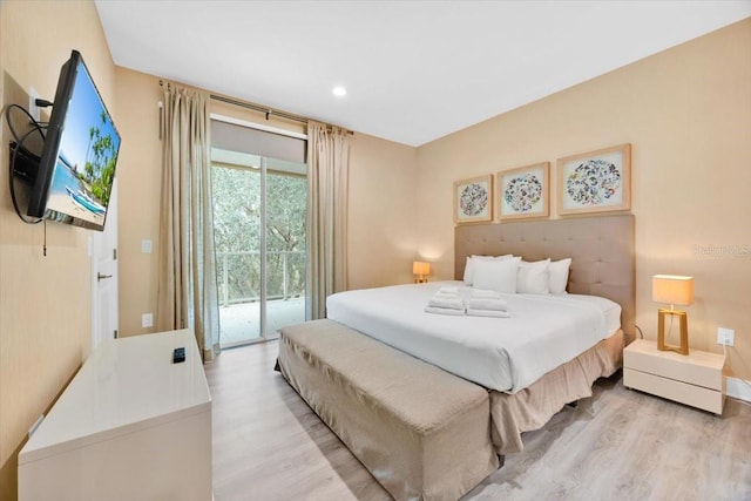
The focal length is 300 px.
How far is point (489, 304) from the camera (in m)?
2.21
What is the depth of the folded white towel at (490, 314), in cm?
215.8
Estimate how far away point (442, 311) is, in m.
2.23
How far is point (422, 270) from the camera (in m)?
4.56
